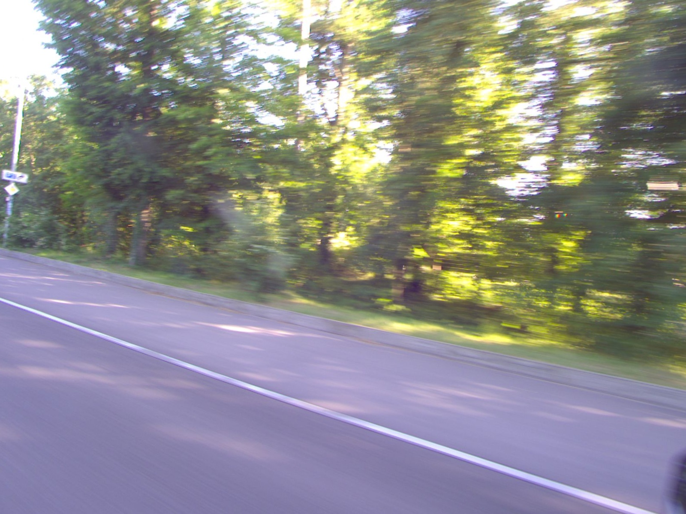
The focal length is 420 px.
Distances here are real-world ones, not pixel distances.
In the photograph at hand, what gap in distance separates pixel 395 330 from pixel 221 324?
390 cm

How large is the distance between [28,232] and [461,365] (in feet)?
70.4

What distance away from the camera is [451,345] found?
8703mm

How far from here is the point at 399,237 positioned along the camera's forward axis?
1221 cm

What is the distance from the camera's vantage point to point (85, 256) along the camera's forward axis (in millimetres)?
18816

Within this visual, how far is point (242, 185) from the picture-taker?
15447mm

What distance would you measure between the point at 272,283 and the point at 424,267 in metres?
9.56

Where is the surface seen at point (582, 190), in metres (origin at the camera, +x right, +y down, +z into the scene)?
(4.94, -1.32, 8.97)

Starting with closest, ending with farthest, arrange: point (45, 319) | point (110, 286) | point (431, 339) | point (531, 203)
point (45, 319) < point (431, 339) < point (531, 203) < point (110, 286)

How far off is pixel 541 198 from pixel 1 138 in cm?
3132

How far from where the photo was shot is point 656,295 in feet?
27.3

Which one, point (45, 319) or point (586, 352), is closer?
point (45, 319)

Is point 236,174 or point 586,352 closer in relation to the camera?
point 586,352

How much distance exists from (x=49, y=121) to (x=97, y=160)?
10.7 meters

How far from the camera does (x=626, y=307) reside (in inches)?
348

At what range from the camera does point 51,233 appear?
2027 cm

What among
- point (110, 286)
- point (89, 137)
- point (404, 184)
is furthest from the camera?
point (89, 137)

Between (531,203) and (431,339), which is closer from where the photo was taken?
(431,339)

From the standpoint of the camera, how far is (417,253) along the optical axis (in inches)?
769

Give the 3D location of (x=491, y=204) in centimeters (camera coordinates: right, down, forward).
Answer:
(381, -130, 1108)

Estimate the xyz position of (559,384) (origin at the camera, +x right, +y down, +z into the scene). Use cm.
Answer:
(389, 222, 772)

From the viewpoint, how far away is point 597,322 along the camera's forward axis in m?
8.72

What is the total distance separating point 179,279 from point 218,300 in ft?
15.3
